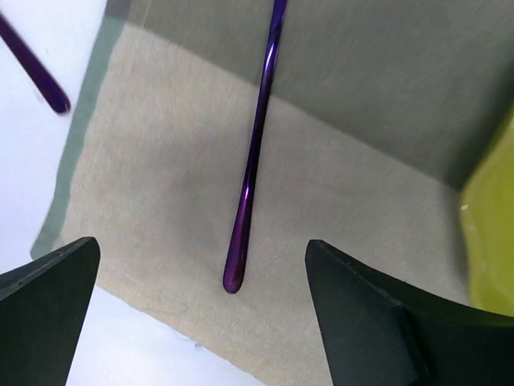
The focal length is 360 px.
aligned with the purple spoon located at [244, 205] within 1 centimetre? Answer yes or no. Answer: No.
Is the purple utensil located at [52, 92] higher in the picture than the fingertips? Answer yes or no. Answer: Yes.
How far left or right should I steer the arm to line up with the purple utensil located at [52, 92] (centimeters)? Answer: 8.3 centimetres to the left.
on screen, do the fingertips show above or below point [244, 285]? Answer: Above.
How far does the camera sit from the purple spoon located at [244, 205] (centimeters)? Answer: Around 18.4 centimetres.
